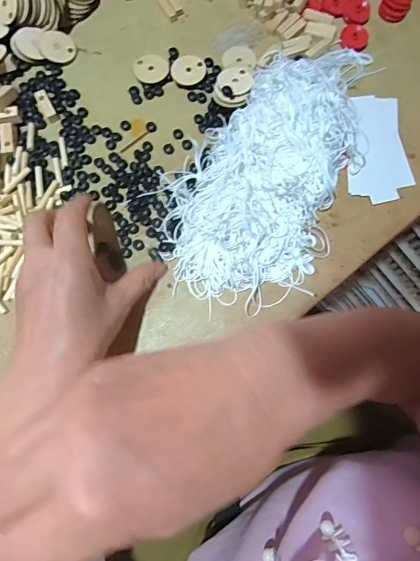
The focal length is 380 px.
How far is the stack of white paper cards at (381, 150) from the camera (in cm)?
36.9
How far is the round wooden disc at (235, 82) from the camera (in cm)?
36.7
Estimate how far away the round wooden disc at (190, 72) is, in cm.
38.3
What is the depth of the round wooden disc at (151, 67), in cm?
38.5
